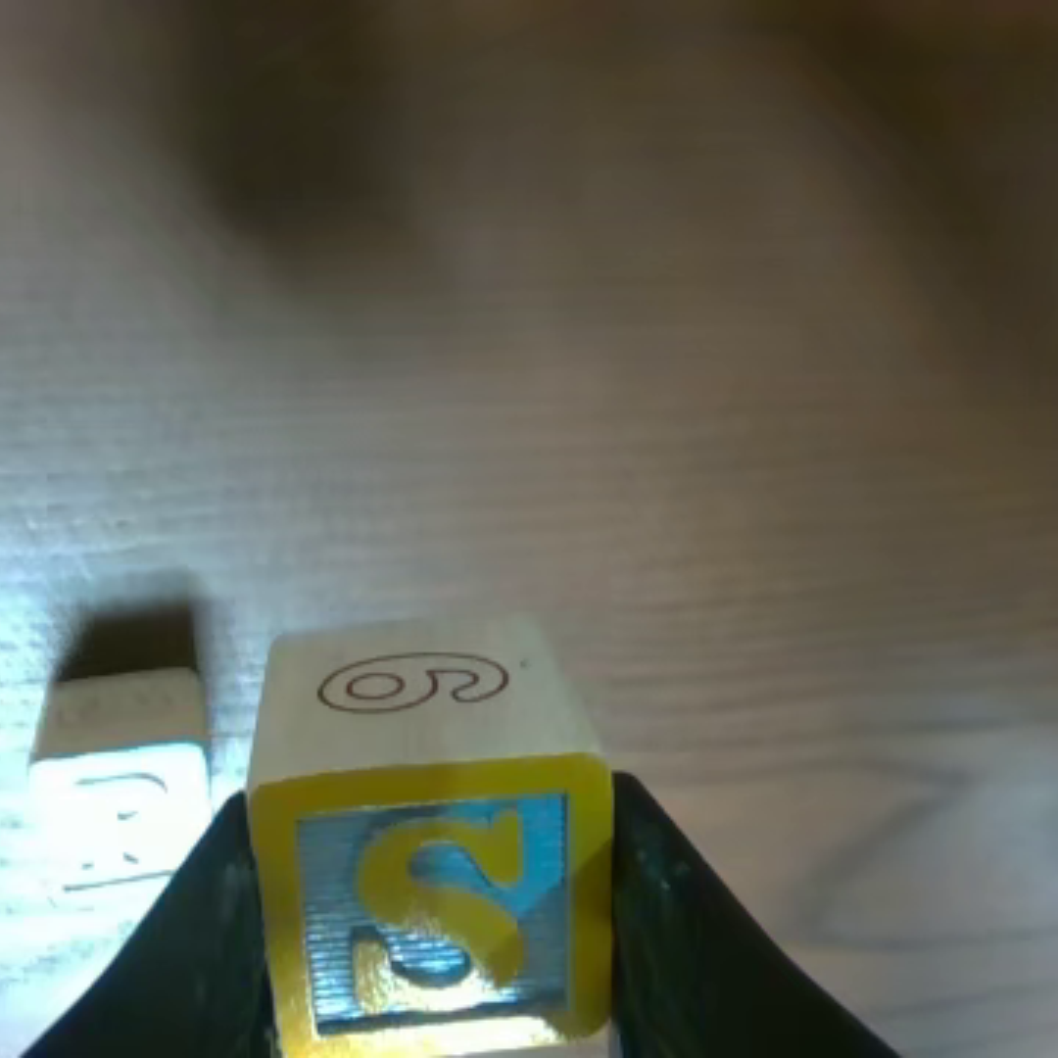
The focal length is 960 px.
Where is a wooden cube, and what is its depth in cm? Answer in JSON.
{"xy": [427, 777], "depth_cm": 7.8}
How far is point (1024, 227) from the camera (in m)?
0.207
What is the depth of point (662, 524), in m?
0.205
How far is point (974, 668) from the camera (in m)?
0.238
